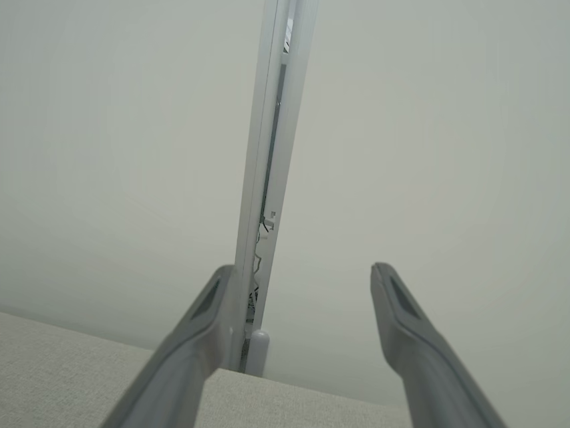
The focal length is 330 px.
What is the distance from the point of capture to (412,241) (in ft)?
1.87

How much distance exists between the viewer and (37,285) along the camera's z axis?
703 mm

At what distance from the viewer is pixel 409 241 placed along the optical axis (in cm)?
57.0

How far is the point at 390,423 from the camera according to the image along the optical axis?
14.99 inches

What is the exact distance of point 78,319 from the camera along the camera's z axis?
71.5 centimetres

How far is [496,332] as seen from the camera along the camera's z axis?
23.26 inches

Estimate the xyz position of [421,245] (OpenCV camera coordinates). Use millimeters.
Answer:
(240, 55, 568)

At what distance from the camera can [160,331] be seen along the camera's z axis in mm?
698

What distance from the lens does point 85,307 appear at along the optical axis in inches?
27.73

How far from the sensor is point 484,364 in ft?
2.01
